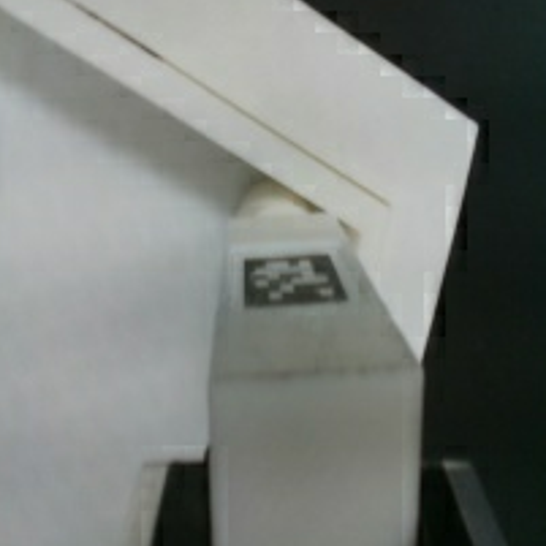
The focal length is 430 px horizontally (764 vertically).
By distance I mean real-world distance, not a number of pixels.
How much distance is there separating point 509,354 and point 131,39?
0.488 ft

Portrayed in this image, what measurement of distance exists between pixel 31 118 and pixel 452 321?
0.499 feet

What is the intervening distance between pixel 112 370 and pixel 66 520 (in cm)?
3.8

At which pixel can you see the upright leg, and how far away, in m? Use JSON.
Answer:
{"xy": [313, 403], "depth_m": 0.063}

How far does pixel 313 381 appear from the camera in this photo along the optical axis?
6.2cm

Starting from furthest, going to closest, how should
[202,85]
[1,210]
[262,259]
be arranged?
[1,210] > [202,85] > [262,259]

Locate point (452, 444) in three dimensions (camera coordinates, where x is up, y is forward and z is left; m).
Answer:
(-0.038, 0.170, -0.071)

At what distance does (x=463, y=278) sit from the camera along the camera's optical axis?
0.16m

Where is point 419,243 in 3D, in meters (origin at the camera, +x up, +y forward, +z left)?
(0.005, 0.127, -0.044)

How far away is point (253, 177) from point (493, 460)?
116 mm

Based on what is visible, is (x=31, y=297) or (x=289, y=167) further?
(x=31, y=297)

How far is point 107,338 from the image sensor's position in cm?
15.1

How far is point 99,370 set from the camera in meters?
0.15

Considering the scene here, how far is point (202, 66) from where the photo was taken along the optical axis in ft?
0.38

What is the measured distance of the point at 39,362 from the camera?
5.93 inches

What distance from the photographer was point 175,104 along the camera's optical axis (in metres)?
0.12

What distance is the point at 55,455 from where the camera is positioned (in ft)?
0.51

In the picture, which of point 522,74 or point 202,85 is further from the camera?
point 522,74
